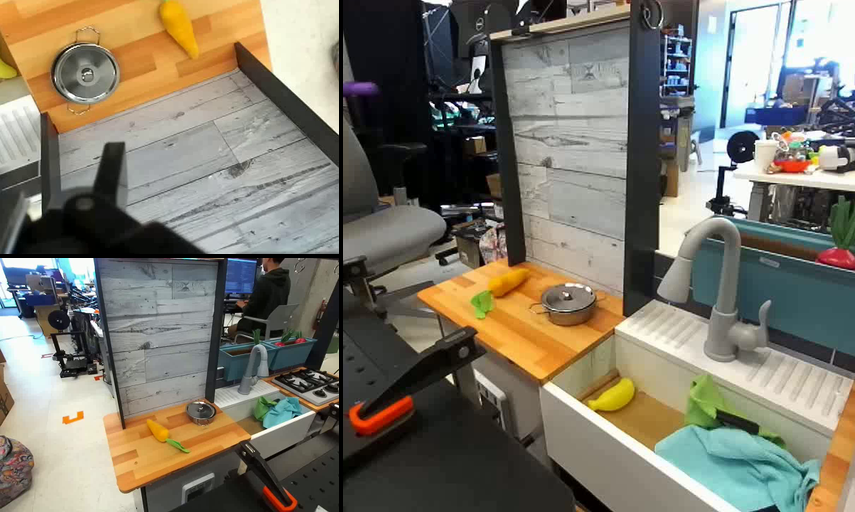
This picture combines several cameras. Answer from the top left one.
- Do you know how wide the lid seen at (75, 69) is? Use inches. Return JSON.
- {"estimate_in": 3.9}
